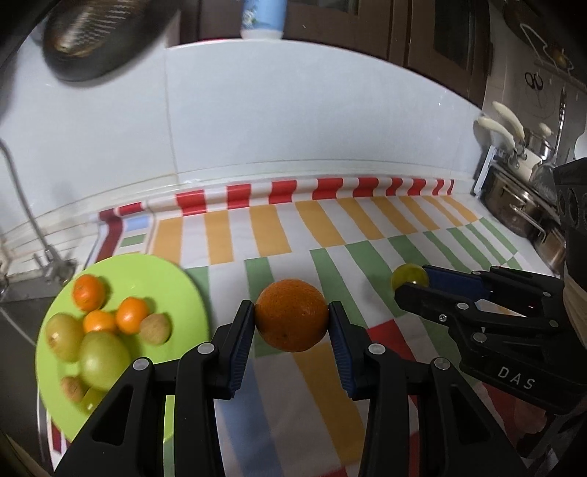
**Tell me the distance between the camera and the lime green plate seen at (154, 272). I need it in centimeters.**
20.7 centimeters

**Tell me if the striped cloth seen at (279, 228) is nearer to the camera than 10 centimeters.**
no

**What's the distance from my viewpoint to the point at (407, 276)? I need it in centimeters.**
14.1 centimeters

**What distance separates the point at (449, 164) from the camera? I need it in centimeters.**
41.8 centimeters

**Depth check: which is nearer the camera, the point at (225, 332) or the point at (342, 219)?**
the point at (225, 332)

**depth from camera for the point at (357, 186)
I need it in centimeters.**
35.8 centimeters

